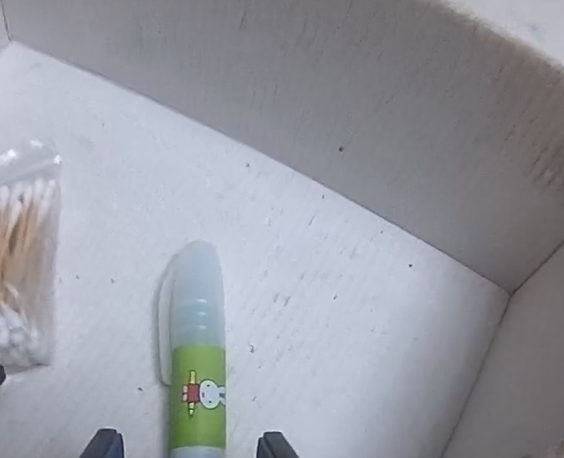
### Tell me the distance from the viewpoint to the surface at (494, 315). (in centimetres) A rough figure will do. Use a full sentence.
From the lens, the surface at (494, 315) is about 25 centimetres away.

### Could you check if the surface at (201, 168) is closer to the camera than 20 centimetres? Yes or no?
No.

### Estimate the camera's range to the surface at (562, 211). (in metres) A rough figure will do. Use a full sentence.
In camera coordinates, the surface at (562, 211) has a depth of 0.21 metres.

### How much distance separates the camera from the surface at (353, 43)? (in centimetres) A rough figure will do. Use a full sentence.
The surface at (353, 43) is at a depth of 21 centimetres.

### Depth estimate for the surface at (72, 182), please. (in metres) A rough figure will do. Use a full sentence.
The surface at (72, 182) has a depth from the camera of 0.25 metres.

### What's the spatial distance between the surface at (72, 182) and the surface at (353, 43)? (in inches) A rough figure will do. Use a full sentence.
Taking depth into account, the surface at (72, 182) and the surface at (353, 43) are 5 inches apart.

